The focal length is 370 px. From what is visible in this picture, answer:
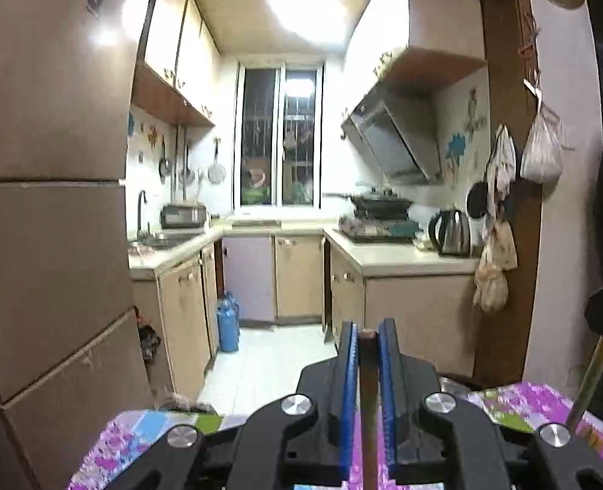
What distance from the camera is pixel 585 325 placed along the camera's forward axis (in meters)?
1.169

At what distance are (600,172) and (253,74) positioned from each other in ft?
9.709

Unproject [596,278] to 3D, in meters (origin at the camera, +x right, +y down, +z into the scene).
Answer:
(1.183, 0.143, 1.141)

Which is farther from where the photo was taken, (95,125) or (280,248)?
(280,248)

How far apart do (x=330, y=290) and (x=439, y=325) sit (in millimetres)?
1290

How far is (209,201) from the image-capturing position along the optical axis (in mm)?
3181

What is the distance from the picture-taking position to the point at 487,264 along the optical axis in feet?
4.027

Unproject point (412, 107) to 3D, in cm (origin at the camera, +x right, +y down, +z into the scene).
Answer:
(60.7, -78.1, 191.5)

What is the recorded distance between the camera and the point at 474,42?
1274 millimetres

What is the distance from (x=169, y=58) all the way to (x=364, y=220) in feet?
4.712

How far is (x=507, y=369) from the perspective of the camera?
1243 mm

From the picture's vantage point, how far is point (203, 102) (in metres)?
2.539

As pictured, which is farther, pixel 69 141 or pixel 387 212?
pixel 387 212

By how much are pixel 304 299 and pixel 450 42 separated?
83.10 inches

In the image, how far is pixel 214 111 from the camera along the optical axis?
9.790 feet

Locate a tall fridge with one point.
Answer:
(37, 184)

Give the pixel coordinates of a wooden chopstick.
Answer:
(369, 448)

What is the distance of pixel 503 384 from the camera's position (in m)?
1.271

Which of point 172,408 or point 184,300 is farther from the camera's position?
point 184,300
